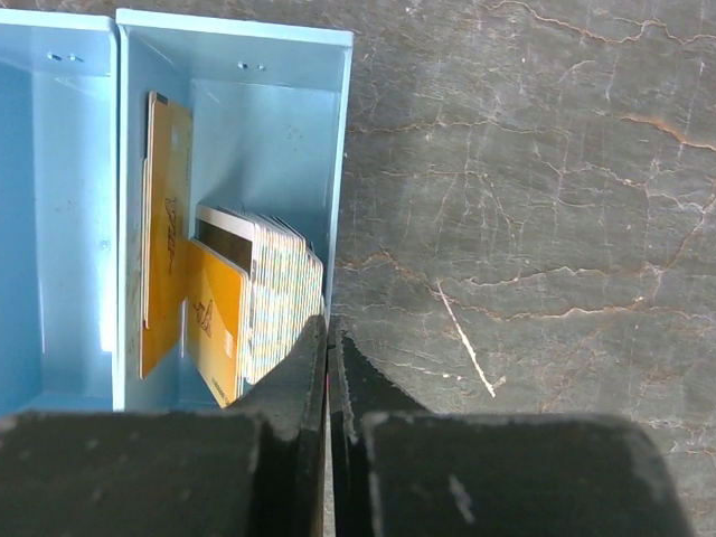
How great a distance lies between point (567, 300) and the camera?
0.814 feet

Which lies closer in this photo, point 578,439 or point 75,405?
point 578,439

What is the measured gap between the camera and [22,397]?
223mm

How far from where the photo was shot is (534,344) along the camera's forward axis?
25.1cm

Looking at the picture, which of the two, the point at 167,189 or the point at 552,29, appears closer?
the point at 167,189

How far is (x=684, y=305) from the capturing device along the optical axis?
251 mm

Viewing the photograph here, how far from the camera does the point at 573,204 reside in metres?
0.24

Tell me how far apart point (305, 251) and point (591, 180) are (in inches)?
6.30

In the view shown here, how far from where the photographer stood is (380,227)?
0.782 feet

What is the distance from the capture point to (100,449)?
3.1 cm

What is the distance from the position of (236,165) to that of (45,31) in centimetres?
9.2

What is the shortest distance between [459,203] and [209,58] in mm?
129

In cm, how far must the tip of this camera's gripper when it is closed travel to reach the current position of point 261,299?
2.3

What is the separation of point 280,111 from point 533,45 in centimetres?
12.1

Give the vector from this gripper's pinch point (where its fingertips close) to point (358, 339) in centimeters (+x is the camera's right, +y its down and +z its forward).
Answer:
(0.9, 1.9, 9.8)

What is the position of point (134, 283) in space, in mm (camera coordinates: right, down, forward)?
(-80, 5, 170)

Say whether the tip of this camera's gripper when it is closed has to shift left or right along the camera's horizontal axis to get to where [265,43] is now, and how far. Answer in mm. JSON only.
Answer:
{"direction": "left", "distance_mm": 21}

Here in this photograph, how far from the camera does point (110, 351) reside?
237 mm

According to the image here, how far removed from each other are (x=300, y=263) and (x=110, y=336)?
142 millimetres

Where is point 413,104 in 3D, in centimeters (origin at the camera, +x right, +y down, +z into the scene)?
(2.6, -7.7, 22.9)

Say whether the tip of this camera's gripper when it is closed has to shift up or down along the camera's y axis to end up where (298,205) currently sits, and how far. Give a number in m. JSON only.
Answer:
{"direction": "up", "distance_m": 0.048}

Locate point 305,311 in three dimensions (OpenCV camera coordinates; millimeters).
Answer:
(-17, 14, 152)

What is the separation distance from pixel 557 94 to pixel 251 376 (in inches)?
7.44

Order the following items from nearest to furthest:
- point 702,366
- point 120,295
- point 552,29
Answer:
point 120,295 → point 552,29 → point 702,366

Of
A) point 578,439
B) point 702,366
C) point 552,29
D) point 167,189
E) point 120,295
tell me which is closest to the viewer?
point 578,439

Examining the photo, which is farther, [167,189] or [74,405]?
[74,405]

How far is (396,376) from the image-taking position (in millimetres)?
252
